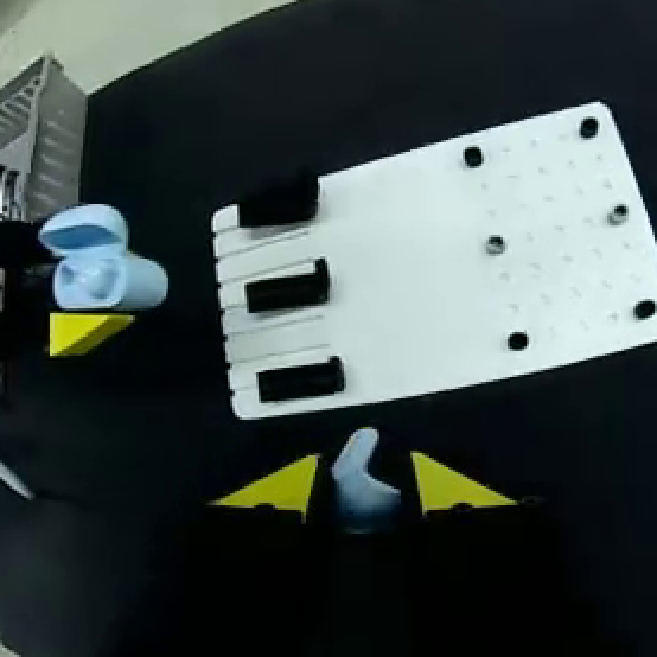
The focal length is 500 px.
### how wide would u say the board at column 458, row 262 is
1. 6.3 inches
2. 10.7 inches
1. 6.3 inches

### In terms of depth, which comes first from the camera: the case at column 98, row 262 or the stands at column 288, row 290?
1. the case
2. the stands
1. the case

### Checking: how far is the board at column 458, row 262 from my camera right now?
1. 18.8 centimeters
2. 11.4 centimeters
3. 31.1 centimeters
3. 31.1 centimeters

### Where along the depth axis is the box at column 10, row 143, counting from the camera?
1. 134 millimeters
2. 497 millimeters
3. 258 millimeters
2. 497 millimeters

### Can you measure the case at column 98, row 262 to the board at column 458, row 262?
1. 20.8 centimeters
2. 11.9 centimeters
1. 20.8 centimeters

